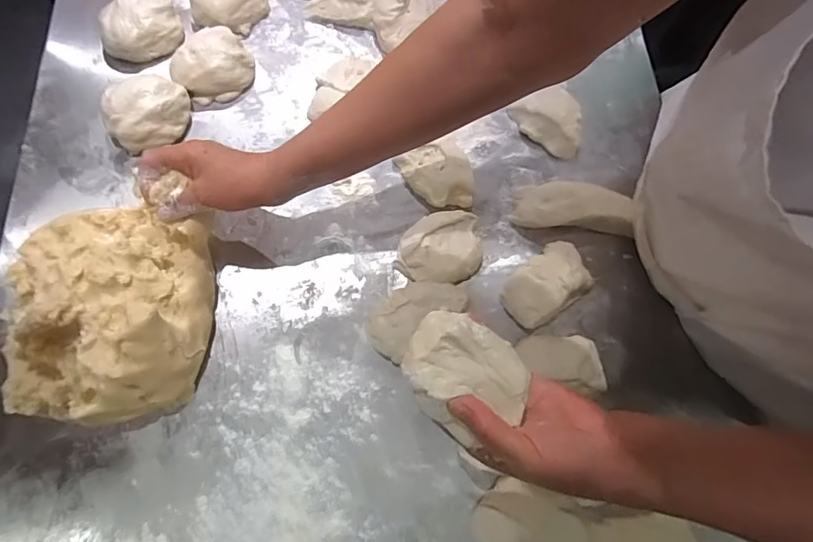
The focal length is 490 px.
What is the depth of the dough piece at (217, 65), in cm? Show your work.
Opposite edges: (169, 65), (255, 65)
Actual size ≈ 10.7 cm
Size in the image = 255 − 169 = 86 px
Distance from the camera = focal length × actual size ÷ size in the image = 490 × 10.7 ÷ 86 = 61.0 cm
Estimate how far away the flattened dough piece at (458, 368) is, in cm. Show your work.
Opposite edges: (403, 372), (529, 372)
Actual size ≈ 9.2 cm
Size in the image = 529 − 403 = 126 px
Distance from the camera = focal length × actual size ÷ size in the image = 490 × 9.2 ÷ 126 = 35.8 cm
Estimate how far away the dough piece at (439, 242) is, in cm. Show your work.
Opposite edges: (398, 247), (482, 247)
Actual size ≈ 9.5 cm
Size in the image = 482 − 398 = 84 px
Distance from the camera = focal length × actual size ÷ size in the image = 490 × 9.5 ÷ 84 = 55.4 cm
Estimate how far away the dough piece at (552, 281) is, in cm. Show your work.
Opposite edges: (508, 314), (582, 258)
Actual size ≈ 10.3 cm
Size in the image = √((582 − 508)² + (314 − 258)²) = 93 px
Distance from the camera = focal length × actual size ÷ size in the image = 490 × 10.3 ÷ 93 = 54.3 cm
